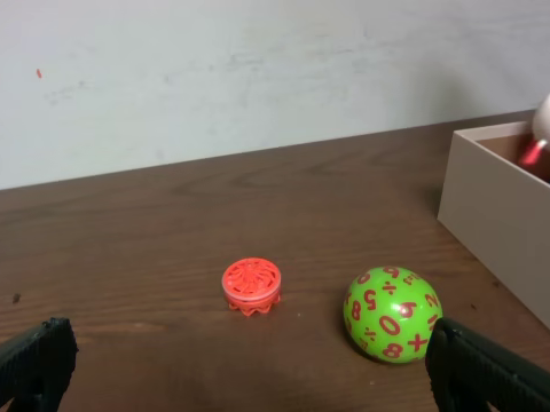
If a wiper moved rightward across the whole photo, which would it pass later, the ball located at (393, 309) or the orange disc located at (250, 279)?
(1) the orange disc
(2) the ball
-> 2
If the ball located at (393, 309) drifted to the left in the image and the orange disc located at (250, 279) didn't move, would the two get closer horizontally?
(1) yes
(2) no
-> 1
